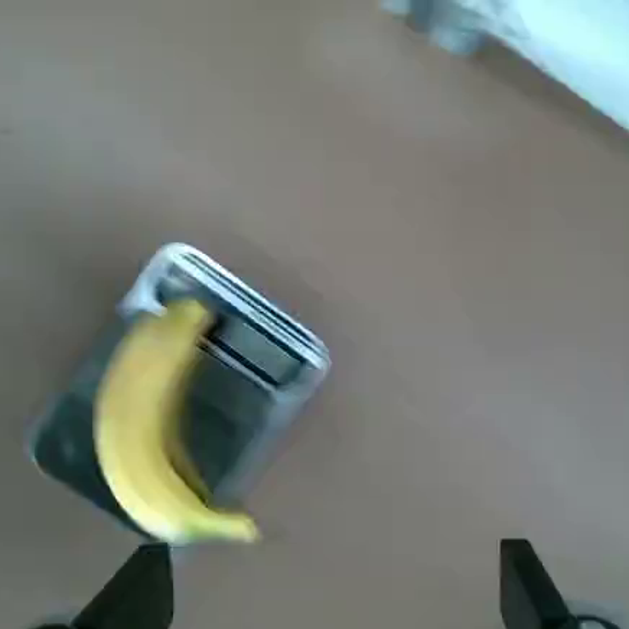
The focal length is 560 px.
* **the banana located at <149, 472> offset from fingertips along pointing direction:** 0.221 m.
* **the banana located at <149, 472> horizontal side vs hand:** Left.
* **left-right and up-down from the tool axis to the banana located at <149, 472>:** Left: 0.145 m, then down: 0.056 m.
